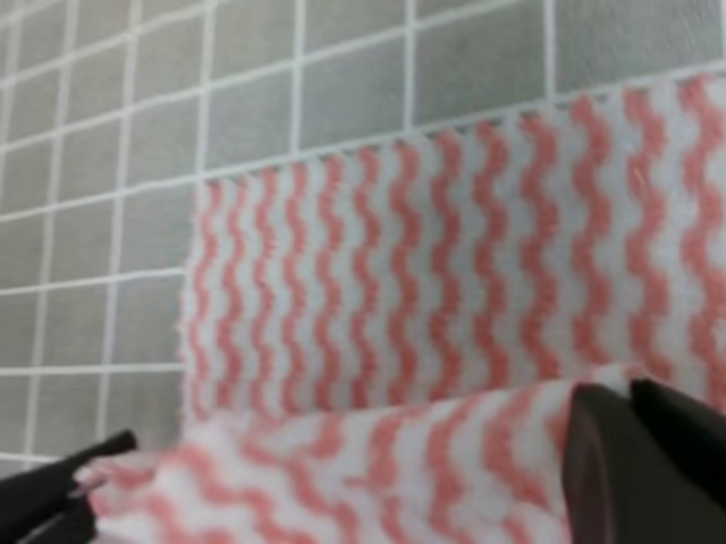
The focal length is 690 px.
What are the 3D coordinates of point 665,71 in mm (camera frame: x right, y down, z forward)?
(87, -61, 193)

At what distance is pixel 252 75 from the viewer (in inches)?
10.91

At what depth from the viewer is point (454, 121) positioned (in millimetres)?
225

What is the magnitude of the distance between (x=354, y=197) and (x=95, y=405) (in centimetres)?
14.6

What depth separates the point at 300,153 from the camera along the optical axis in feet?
0.844

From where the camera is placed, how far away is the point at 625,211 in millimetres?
191

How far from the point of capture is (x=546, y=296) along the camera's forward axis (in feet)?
0.652

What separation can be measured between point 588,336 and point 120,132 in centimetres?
22.7

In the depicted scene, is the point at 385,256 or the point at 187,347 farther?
the point at 187,347

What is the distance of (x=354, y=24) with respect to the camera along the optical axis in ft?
0.832

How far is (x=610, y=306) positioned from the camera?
0.189 m

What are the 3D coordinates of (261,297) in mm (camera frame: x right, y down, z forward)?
(-33, 2, 253)

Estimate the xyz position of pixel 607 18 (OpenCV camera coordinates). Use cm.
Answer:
(7.5, -8.0, 20.4)

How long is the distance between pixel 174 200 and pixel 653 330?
19.3cm

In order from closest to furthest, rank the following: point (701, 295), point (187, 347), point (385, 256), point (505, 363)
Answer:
1. point (701, 295)
2. point (505, 363)
3. point (385, 256)
4. point (187, 347)

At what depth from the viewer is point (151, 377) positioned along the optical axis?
279 mm

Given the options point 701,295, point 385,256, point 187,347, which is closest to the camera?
point 701,295

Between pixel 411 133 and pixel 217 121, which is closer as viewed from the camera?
pixel 411 133

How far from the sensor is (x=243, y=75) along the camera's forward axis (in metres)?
0.280

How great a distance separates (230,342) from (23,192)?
0.541ft

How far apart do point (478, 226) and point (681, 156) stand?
0.058 metres

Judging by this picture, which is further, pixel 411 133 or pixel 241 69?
pixel 241 69

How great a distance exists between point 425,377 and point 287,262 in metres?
0.069
